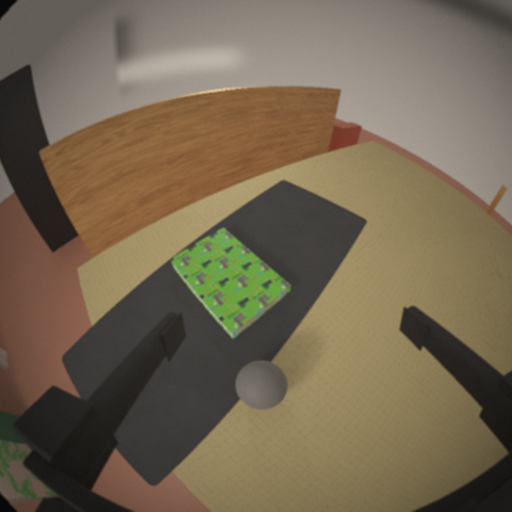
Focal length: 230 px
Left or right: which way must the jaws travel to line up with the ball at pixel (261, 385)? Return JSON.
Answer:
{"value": "left"}
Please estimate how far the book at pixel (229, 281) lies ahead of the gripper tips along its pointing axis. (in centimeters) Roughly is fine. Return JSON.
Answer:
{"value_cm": 26}
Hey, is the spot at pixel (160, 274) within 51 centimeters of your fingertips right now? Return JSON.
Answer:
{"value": true}
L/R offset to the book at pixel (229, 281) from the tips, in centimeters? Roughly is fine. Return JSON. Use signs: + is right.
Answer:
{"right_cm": -8}
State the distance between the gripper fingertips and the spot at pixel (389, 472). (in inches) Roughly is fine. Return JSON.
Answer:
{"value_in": 13}
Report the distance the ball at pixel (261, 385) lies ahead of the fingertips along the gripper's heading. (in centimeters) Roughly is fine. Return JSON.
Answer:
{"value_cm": 10}
